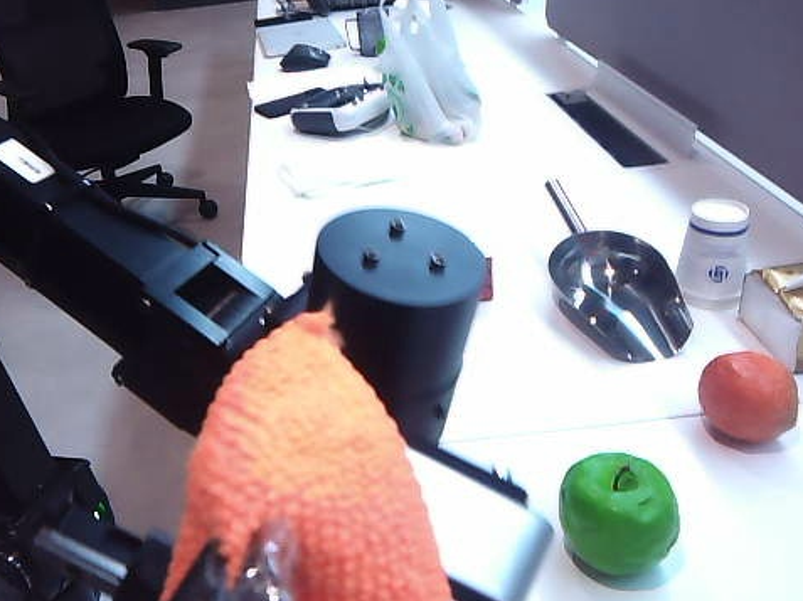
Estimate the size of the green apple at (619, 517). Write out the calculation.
Actual span ≈ 8.1 cm
Edge pixels: (619, 453), (619, 574)
Span in pixels = 574 - 453 = 121 px
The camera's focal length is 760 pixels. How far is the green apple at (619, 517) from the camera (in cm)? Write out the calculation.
Distance = focal length × actual span / span in pixels = 760 × 8.1 / 121 = 50.9 cm
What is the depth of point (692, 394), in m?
0.704
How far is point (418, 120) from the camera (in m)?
1.323
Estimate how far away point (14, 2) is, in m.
2.512
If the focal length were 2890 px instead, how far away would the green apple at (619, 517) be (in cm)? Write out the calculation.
Distance = focal length × actual span / span in pixels = 2890 × 8.1 / 121 = 193.5 cm
